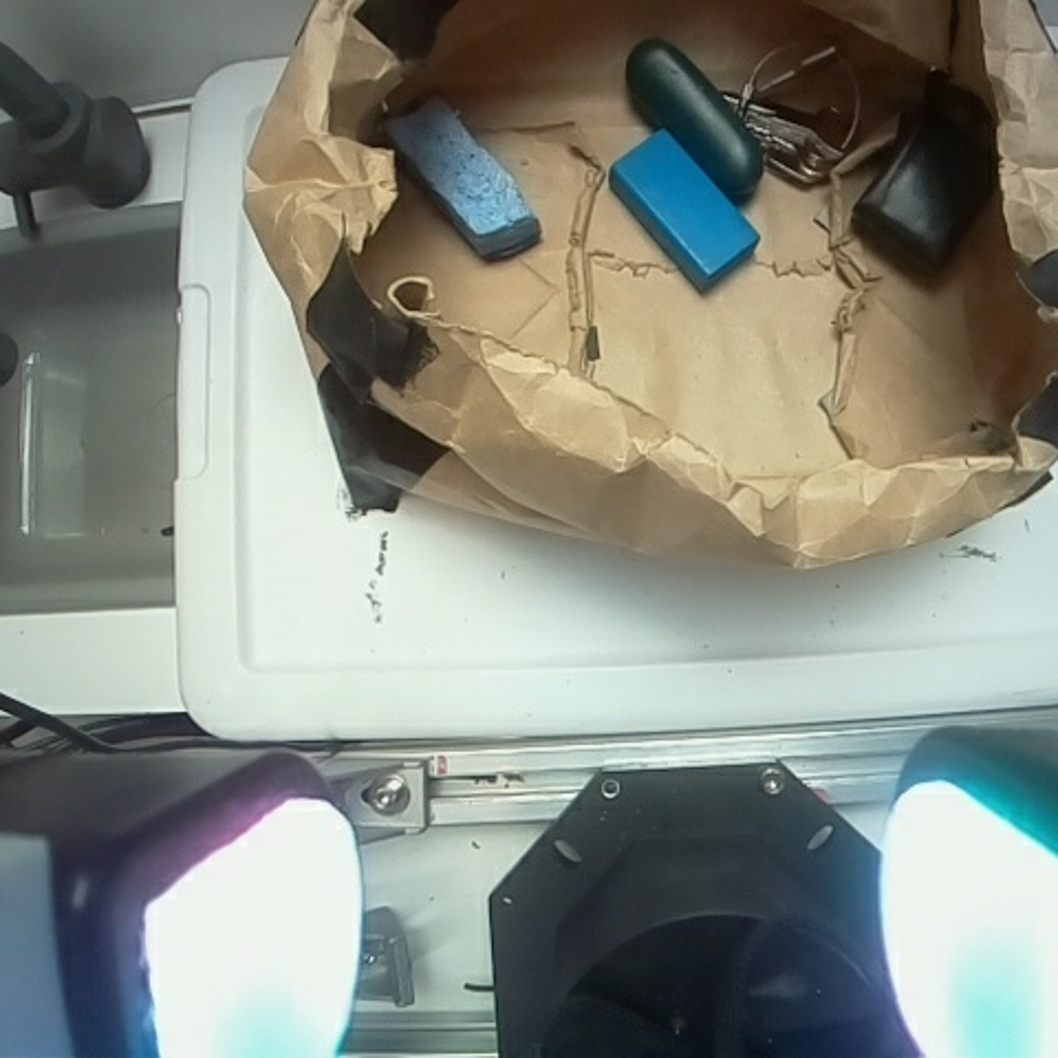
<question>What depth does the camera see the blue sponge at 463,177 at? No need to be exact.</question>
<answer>Close to 28cm.</answer>
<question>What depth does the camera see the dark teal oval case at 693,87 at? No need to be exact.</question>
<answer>Close to 28cm.</answer>
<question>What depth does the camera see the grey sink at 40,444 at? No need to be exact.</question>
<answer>Close to 32cm.</answer>
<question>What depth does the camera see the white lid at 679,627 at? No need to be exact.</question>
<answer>Close to 29cm.</answer>
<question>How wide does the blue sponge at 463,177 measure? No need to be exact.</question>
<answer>Somewhere near 3cm.</answer>
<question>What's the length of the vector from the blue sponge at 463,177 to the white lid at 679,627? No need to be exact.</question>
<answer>Best guess: 19cm.</answer>
